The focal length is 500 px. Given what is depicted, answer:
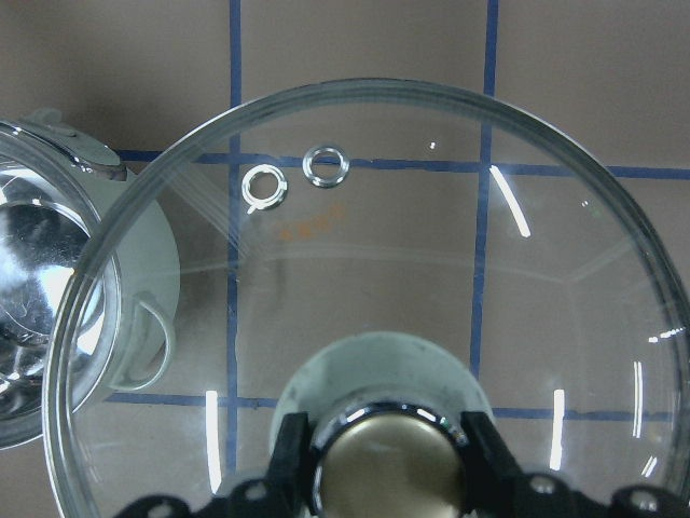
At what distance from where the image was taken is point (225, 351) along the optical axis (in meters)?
0.494

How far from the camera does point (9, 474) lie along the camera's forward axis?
509mm

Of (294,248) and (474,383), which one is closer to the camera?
(474,383)

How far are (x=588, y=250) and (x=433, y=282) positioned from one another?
0.462 feet

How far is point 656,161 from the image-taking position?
18.49 inches

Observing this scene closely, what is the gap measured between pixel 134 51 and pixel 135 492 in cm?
42.6

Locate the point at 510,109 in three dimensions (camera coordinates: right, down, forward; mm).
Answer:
(62, -57, 188)

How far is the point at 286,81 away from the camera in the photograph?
1.518 feet

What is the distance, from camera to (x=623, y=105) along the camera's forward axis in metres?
0.463

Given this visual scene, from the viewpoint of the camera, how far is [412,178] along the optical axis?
1.531ft

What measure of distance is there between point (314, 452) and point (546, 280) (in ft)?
1.286

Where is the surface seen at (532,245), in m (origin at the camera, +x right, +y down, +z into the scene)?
(0.173, -0.014, 0.466)

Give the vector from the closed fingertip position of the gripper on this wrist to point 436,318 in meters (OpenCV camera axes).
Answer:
(0.075, -0.001, 0.325)

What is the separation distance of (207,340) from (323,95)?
0.358 metres

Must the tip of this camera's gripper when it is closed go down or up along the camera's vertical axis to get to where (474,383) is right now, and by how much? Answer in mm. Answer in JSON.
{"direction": "up", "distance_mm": 20}

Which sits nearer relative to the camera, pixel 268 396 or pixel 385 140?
pixel 385 140

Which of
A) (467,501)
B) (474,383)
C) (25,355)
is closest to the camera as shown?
(467,501)

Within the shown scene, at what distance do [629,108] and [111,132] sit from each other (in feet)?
1.588

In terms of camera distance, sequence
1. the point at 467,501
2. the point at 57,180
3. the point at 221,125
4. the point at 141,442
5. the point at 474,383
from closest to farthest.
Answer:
the point at 467,501, the point at 474,383, the point at 221,125, the point at 57,180, the point at 141,442

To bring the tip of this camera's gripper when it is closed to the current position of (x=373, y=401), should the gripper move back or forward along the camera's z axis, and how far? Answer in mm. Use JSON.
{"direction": "back", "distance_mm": 28}

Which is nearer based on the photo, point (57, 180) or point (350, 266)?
point (57, 180)

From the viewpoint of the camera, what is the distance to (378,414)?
12.9cm

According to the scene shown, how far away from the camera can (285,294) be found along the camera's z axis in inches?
19.05

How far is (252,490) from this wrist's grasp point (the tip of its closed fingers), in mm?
61

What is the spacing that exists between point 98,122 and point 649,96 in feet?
1.687

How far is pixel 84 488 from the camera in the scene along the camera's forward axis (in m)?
0.191

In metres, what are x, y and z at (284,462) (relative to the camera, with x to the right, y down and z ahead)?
(-0.016, 0.051, 0.126)
